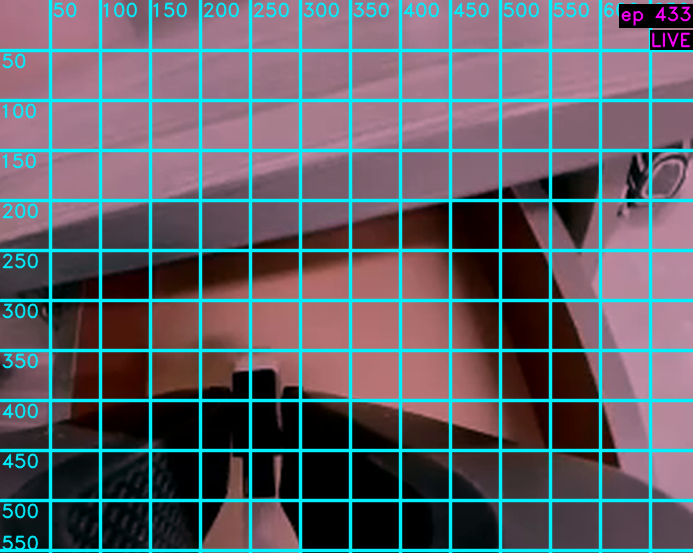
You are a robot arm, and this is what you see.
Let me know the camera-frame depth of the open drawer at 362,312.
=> 0.181 meters
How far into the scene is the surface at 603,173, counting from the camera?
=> 0.108 meters
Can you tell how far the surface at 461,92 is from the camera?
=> 0.051 meters
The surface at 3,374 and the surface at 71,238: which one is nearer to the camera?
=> the surface at 71,238
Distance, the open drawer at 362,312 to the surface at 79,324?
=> 0.122 meters
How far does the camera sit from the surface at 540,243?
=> 0.127 meters
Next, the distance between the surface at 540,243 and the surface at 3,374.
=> 0.826 meters
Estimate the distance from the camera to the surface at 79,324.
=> 0.127 meters
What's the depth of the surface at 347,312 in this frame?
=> 0.182 meters
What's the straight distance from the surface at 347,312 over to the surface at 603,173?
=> 0.117 meters
